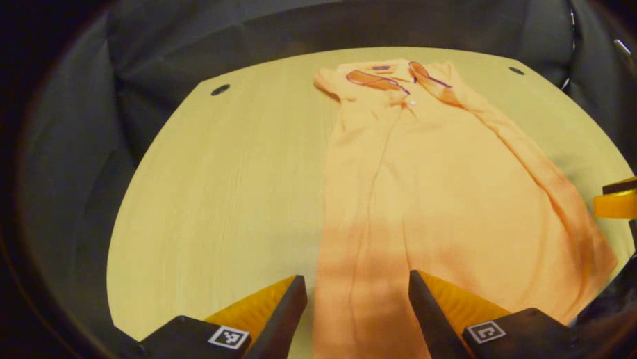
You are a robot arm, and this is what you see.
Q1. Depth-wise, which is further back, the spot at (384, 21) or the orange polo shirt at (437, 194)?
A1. the spot at (384, 21)

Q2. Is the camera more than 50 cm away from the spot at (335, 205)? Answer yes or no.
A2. no

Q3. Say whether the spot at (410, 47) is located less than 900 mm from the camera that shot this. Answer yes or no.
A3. yes

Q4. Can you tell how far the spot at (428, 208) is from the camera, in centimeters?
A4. 19.7 cm

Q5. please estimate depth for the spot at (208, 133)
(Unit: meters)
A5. 0.389 m

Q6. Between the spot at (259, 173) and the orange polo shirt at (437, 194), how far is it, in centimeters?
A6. 21.5 cm

